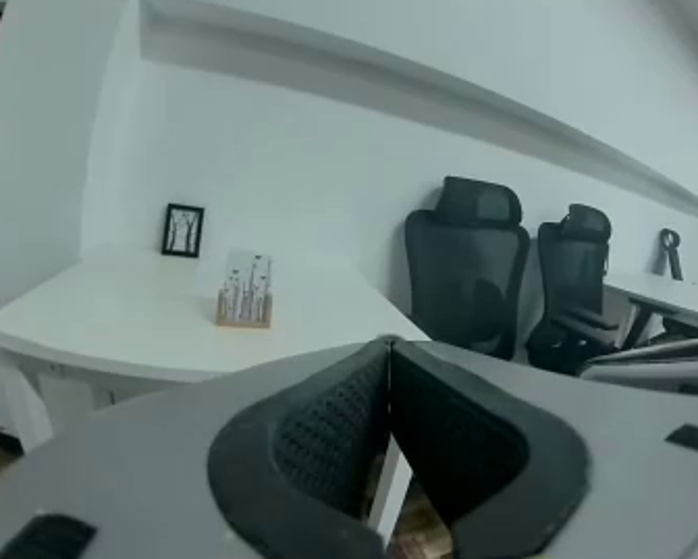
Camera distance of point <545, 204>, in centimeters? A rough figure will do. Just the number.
133
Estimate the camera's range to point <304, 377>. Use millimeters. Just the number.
93
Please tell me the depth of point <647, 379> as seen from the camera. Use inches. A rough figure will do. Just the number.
5
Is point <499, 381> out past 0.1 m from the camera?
No
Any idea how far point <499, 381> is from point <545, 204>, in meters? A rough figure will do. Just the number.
1.59
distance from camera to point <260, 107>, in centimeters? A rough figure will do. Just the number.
86
